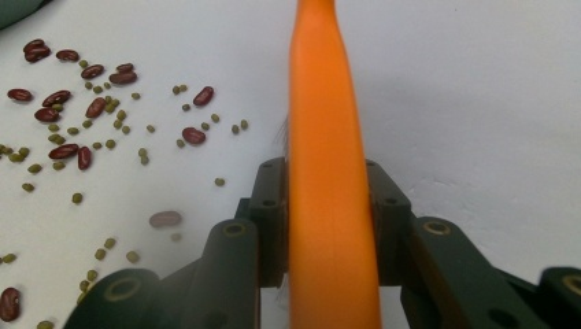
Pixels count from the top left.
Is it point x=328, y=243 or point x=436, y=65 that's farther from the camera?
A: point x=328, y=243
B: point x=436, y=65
B
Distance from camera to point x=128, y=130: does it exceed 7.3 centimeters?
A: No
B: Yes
B
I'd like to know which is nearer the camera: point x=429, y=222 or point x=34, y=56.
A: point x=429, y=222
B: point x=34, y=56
A
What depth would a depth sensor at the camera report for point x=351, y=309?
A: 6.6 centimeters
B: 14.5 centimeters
A
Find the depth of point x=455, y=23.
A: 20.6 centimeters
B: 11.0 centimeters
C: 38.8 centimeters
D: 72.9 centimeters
A
